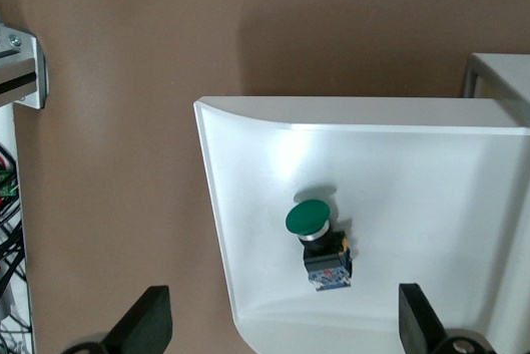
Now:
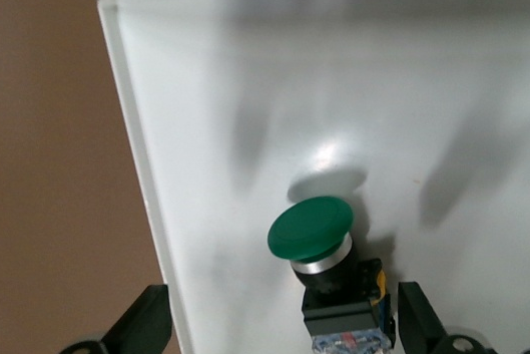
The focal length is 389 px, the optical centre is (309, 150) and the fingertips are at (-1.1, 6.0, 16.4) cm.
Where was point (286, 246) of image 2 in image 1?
[295, 227]
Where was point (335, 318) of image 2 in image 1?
[320, 262]
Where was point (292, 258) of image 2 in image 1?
[298, 233]
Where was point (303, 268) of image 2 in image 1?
[304, 237]
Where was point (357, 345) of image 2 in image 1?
[331, 276]
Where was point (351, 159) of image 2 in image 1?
[329, 181]
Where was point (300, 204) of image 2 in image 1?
[301, 204]
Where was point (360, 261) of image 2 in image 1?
[333, 232]
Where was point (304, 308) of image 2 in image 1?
[304, 258]
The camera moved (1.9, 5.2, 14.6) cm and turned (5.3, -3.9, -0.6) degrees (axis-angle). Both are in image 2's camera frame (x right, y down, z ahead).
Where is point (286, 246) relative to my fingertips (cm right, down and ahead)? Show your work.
Same point in image 1: (295, 227)
Lens distortion: small
Without the rotation = (295, 227) rotated by (-5.3, 3.9, 0.6) degrees = (320, 265)
Parallax in x = 320 - 286 = 34 px
Pixels from centre = 320 - 309 = 11 px
Depth = (focal length * move right - pixels from centre * move ahead) / parallax = (389 * 1.9 - 11 * 14.6) / 34 = (739.1 - 160.6) / 34 = 578.5 / 34 = 17.0 cm
Right of the camera = (x - centre x) * depth / focal length = (286 - 309) * 17.0 / 389 = -1.0 cm
Down from the camera = (y - centre y) * depth / focal length = (246 - 150) * 17.0 / 389 = 4.2 cm
Offset = (right, down, depth) - fingertips = (-1.0, 4.2, 17.0) - (-1.1, 6.0, 16.4) = (0.1, -1.8, 0.6) cm
Between the fingers? maybe
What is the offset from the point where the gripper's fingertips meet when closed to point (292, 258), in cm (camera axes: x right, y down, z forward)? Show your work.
Same point in image 1: (298, 233)
Lens distortion: small
Without the rotation = (298, 233) rotated by (-5.3, 3.9, 0.6) degrees = (323, 272)
Parallax in x = 323 - 292 = 31 px
Pixels from centre = 323 - 309 = 14 px
Depth = (focal length * move right - pixels from centre * move ahead) / parallax = (389 * 1.9 - 14 * 14.6) / 31 = (739.1 - 204.4) / 31 = 534.7 / 31 = 17.2 cm
Right of the camera = (x - centre x) * depth / focal length = (292 - 309) * 17.2 / 389 = -0.8 cm
Down from the camera = (y - centre y) * depth / focal length = (258 - 150) * 17.2 / 389 = 4.8 cm
Offset = (right, down, depth) - fingertips = (-0.8, 4.8, 17.2) - (-1.1, 6.0, 16.4) = (0.3, -1.2, 0.8) cm
Between the fingers? maybe
